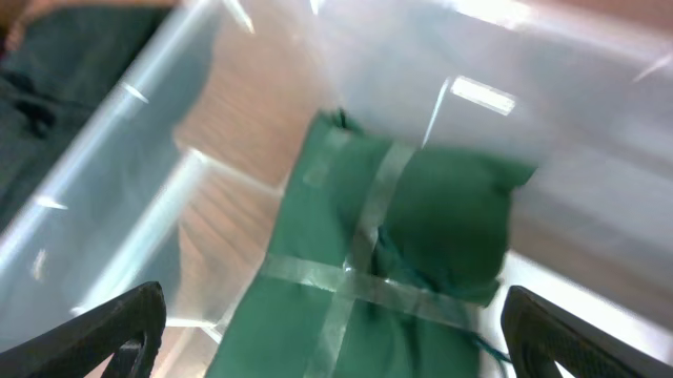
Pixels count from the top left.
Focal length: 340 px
Input: left shift needed to align gripper with the teal garment located at (445, 224)? Answer in JSON.
Output: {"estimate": false}
Input: What distance along the pointing axis separates the jaws from the teal garment located at (445, 224), in cm? Roughly is fine. Answer in JSON.
Output: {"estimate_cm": 7}
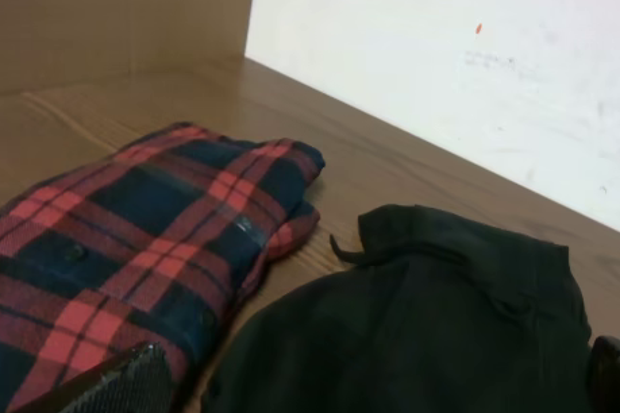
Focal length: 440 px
Input: left shift needed to align gripper with the teal garment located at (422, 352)? Answer in JSON.
Output: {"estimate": false}
Input: What distance along the pointing axis separates the jaws from the red plaid shirt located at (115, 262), in cm? Roughly is fine. Answer in JSON.
Output: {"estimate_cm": 13}
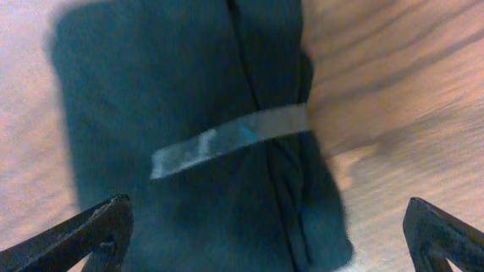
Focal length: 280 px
Input: left shift needed to align gripper with the teal garment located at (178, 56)? Answer in JSON.
Output: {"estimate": true}
Input: What distance along the pointing axis separates the jaws from the teal garment, in cm? Roughly is fine. Answer in JSON.
Output: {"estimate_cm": 9}
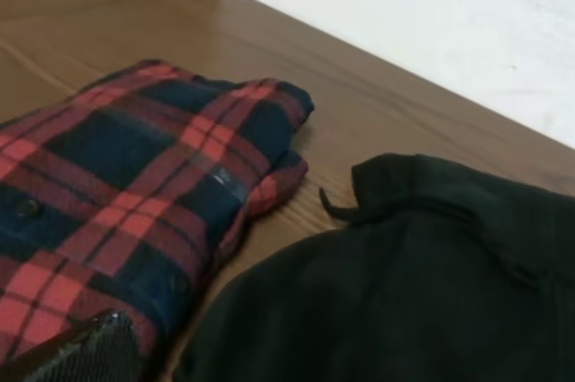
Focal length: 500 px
Input: left shift needed to align gripper with the teal garment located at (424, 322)? Answer in JSON.
Output: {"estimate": false}
Input: What distance along the pointing axis separates the jaws from the red plaid shirt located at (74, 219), in cm? Roughly is fine. Answer in JSON.
Output: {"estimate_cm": 13}
